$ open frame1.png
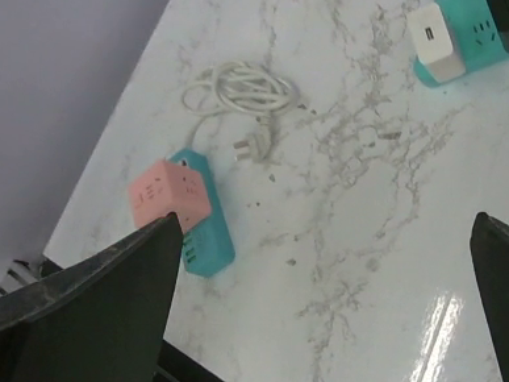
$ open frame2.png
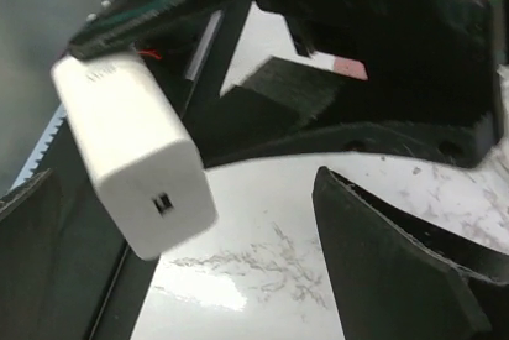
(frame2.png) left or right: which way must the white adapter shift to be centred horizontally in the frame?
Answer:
Right
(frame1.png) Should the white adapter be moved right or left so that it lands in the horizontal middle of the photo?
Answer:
Left
